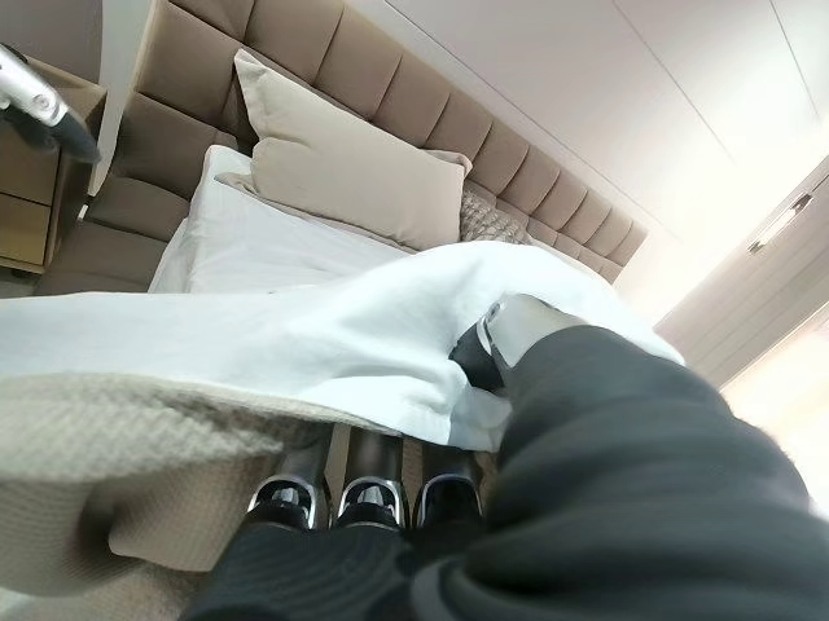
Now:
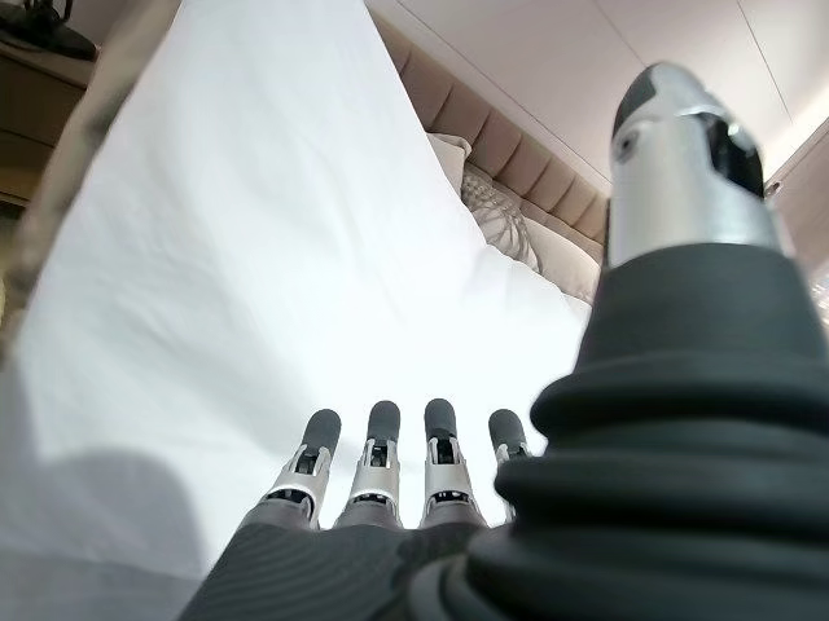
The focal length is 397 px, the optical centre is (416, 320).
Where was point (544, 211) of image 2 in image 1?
[554, 230]
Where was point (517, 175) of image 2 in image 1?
[524, 190]
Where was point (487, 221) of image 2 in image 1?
hidden
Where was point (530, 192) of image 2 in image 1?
[538, 208]
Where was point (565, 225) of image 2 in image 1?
[577, 245]
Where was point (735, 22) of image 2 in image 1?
[766, 19]
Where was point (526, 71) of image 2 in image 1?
[533, 76]
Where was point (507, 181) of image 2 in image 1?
[512, 198]
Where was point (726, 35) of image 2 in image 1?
[756, 33]
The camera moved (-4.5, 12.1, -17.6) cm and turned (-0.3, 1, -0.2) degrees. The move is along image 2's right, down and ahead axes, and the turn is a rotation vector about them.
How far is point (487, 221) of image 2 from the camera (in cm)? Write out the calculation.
Same point in image 1: hidden, so can't triangulate
Depth: about 136.2 cm
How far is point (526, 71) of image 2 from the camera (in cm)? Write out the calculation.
Same point in image 1: (533, 76)
Lens distortion: small
Corrected for the turn = (533, 76) rotated by (0.3, -1, 0.2) degrees = (527, 75)
Shift in y = 75 - 71 = 4 px, too small to triangulate
Depth: about 163.0 cm
